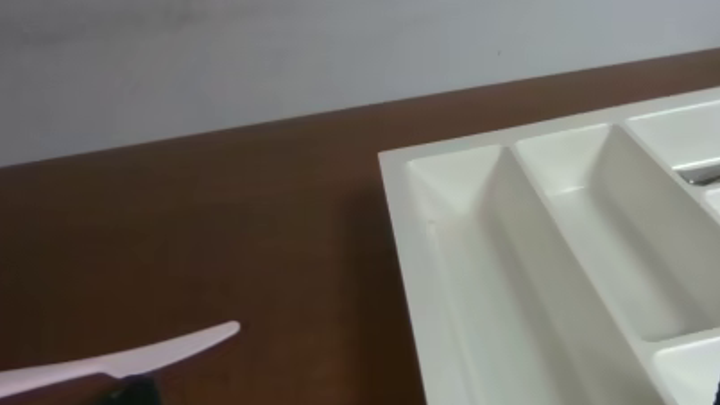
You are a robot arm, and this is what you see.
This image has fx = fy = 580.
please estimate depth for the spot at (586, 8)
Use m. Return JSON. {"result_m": 0.570}
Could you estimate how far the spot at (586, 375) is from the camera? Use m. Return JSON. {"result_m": 0.279}
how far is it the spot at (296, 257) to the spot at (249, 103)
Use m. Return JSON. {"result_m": 0.260}
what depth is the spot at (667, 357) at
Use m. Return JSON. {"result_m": 0.229}
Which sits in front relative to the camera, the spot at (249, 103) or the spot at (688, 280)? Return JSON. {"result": "spot at (688, 280)"}
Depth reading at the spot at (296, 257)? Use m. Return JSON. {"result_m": 0.426}
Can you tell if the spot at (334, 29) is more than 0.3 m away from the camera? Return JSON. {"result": true}
